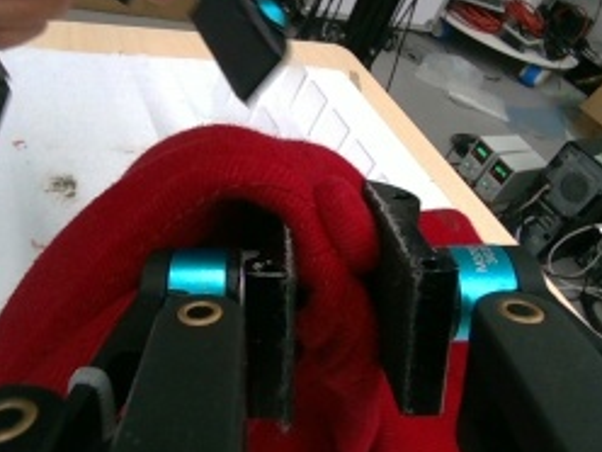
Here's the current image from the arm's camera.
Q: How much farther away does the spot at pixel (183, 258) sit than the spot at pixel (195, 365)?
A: 2.5 cm
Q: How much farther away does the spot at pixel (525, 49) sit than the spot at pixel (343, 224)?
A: 267.1 cm
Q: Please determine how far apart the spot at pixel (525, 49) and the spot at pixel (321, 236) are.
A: 305.3 cm
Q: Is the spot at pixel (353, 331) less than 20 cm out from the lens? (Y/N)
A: Y
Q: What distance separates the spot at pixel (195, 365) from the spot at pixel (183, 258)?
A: 2.8 cm
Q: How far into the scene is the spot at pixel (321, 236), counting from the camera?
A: 9.2 cm
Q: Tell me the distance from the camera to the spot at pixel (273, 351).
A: 8.3 cm
